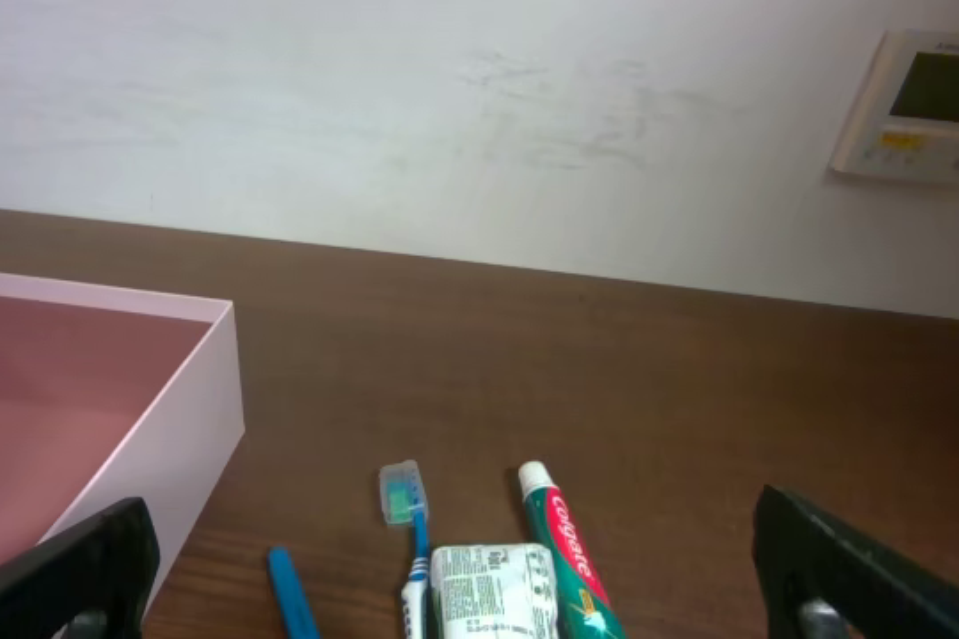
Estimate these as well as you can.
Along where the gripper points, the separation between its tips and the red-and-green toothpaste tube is 7 in.
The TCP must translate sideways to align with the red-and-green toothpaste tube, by 2 in to the right.
